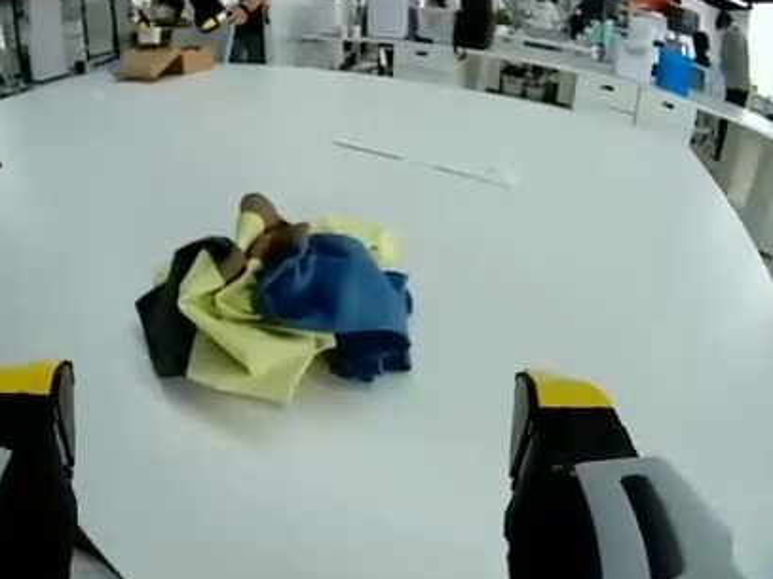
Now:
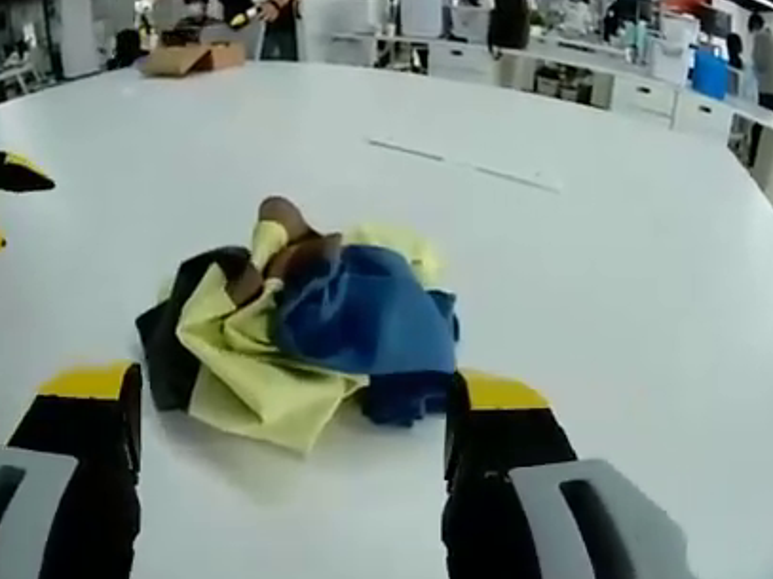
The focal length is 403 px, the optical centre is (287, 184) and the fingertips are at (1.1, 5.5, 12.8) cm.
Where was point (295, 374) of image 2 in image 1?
[274, 335]
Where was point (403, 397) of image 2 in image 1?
[363, 355]
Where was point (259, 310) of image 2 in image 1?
[243, 285]
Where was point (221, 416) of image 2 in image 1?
[215, 374]
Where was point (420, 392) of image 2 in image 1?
[377, 350]
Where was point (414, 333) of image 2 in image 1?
[371, 302]
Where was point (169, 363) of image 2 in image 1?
[170, 334]
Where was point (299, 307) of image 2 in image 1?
[276, 281]
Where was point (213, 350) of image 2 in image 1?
[208, 317]
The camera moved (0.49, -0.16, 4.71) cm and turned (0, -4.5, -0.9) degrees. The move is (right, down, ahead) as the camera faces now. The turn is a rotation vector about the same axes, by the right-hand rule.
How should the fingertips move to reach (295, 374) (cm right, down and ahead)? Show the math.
In image 1: (274, 335)
Lens distortion: too large to triangulate
Depth ≈ 17.3 cm
Right of the camera ≈ 0.4 cm
Down from the camera ≈ 8.9 cm
From the fingertips = (right, down, depth) - fingertips = (0.4, 8.9, 17.3) - (1.1, 5.5, 12.8) = (-0.7, 3.4, 4.5) cm
Is that point where the fingertips would close? no
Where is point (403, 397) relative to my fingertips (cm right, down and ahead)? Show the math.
In image 1: (363, 355)
Lens distortion: too large to triangulate
Depth ≈ 17.6 cm
Right of the camera ≈ 5.8 cm
Down from the camera ≈ 10.7 cm
From the fingertips = (right, down, depth) - fingertips = (5.8, 10.7, 17.6) - (1.1, 5.5, 12.8) = (4.7, 5.2, 4.8) cm
Is that point where the fingertips would close? no
